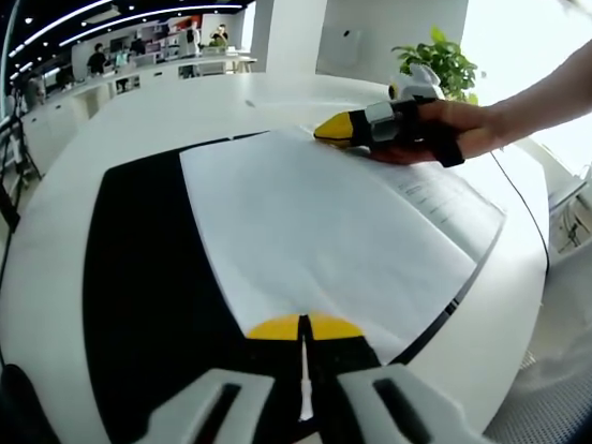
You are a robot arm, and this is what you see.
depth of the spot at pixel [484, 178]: 324 mm
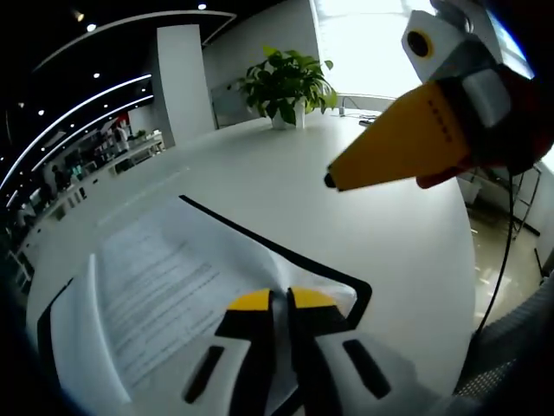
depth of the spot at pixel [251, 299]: 95 mm
